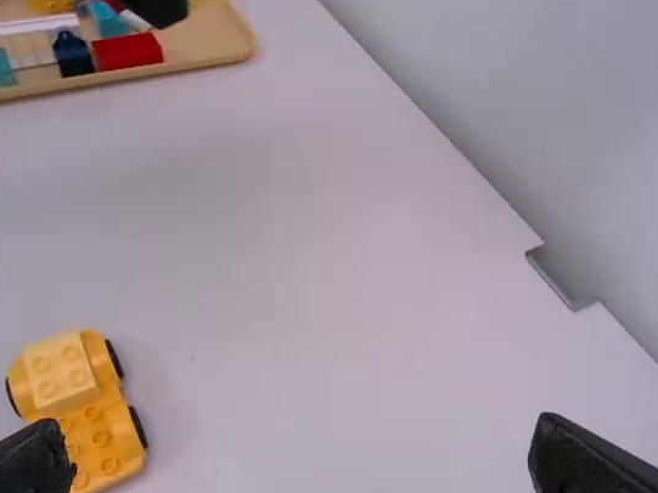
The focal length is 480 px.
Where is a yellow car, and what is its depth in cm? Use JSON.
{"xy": [82, 415], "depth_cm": 26.7}
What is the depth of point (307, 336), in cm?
33.9
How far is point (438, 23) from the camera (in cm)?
49.2
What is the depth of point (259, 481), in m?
0.28
